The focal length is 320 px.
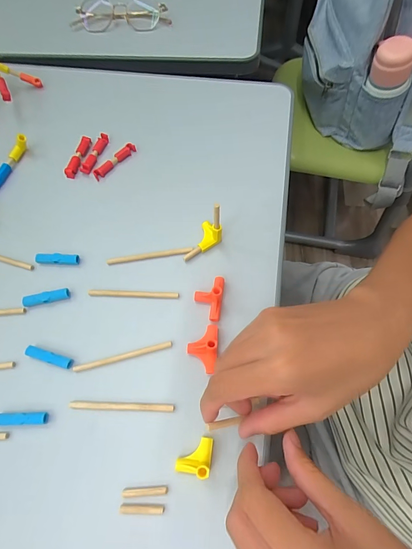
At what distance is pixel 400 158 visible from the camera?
708mm

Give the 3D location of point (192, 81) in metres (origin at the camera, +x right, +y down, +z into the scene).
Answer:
(-0.018, -0.269, 0.439)

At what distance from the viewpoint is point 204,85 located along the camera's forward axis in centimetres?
43.6

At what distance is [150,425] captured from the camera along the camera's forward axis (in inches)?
10.10

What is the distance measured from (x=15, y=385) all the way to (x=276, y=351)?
0.755 feet

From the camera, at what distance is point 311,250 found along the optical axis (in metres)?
1.07

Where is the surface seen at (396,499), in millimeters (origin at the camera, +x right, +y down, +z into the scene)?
(189, 225, 314)

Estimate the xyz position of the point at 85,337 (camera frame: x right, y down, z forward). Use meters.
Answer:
(-0.111, 0.059, 0.291)

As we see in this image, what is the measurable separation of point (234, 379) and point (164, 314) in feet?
0.39

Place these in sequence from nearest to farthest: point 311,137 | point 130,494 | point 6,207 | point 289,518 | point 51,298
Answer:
point 289,518 < point 130,494 < point 51,298 < point 6,207 < point 311,137

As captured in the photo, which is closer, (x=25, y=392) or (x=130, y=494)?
(x=130, y=494)

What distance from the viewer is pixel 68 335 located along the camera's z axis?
0.29 m

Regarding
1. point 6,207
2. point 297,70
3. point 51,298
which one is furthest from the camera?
point 297,70

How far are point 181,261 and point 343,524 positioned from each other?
23.0cm

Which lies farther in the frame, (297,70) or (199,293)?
(297,70)

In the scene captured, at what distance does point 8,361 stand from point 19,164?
9.48 inches

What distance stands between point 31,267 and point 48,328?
6.9cm

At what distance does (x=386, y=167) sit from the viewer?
2.352ft

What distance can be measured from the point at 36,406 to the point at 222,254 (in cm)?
21.3

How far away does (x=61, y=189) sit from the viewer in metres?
0.37

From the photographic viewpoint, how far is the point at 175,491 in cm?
23.7

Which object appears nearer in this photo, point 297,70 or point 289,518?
point 289,518

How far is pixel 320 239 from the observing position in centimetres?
104.7
